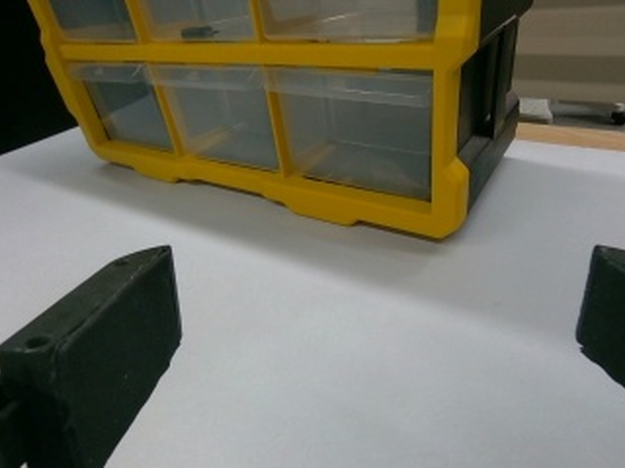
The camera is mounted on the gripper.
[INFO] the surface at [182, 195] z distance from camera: 37.7 cm
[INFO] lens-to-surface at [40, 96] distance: 123.4 cm
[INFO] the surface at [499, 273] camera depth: 23.5 cm
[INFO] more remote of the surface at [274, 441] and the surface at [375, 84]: the surface at [375, 84]
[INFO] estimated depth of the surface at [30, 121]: 123.7 cm
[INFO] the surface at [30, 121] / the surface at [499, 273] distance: 138.7 cm
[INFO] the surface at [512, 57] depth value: 28.9 cm
